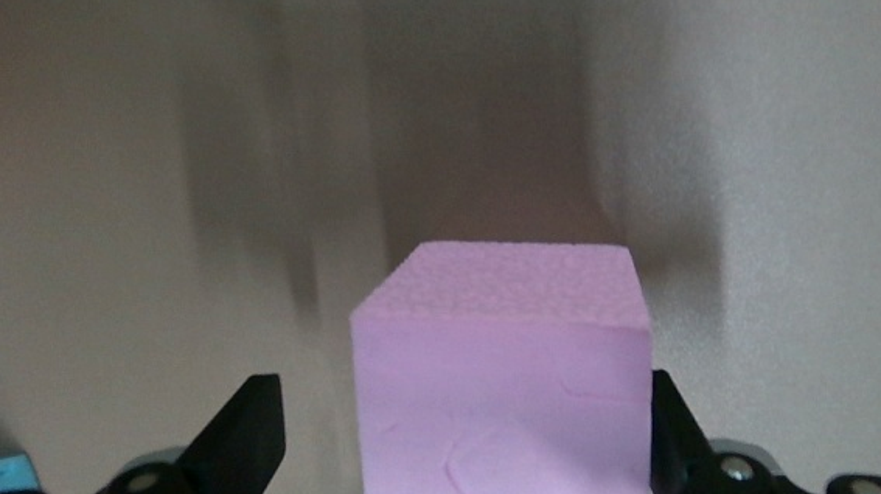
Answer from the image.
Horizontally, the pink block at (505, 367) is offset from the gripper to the right.
